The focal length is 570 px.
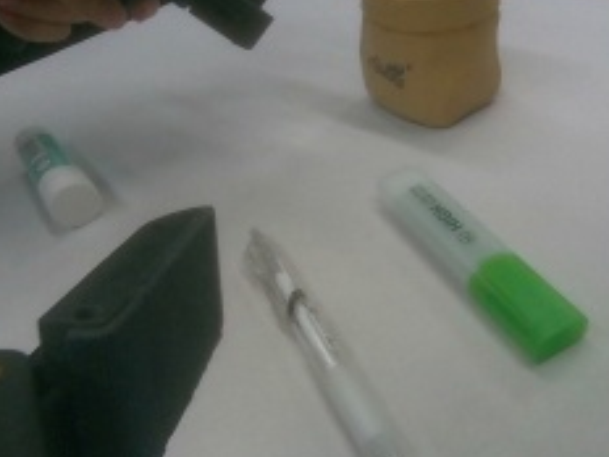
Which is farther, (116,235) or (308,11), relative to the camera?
(308,11)

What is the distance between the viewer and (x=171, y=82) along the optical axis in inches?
17.41

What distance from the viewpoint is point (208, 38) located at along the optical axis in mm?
502

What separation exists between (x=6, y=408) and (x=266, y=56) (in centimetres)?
41.6

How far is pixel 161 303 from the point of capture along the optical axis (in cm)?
7.5

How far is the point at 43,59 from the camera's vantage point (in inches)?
20.99

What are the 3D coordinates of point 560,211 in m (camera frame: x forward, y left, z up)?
(0.246, -0.116, 0.008)

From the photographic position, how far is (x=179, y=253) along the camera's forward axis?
80mm

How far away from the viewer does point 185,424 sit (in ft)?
0.686

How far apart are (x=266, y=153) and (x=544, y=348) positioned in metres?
0.201

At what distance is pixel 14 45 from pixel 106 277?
307 millimetres

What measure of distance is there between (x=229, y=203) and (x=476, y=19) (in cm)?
16.0

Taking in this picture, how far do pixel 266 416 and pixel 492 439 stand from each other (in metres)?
0.076

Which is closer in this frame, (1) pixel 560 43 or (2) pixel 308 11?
(1) pixel 560 43

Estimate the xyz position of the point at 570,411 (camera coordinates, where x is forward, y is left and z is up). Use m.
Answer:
(0.176, -0.085, -0.059)

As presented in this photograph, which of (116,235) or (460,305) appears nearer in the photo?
(460,305)

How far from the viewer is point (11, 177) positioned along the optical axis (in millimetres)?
378

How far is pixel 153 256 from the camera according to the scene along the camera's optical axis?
79 mm

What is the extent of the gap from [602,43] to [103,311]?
387 mm

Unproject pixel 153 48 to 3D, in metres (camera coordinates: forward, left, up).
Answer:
(0.504, 0.129, 0.156)

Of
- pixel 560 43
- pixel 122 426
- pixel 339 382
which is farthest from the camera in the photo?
pixel 560 43

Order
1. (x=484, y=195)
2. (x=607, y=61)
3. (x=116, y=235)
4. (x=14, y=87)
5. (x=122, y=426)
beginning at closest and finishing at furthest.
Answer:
(x=122, y=426) < (x=484, y=195) < (x=116, y=235) < (x=607, y=61) < (x=14, y=87)

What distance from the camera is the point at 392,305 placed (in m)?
0.227
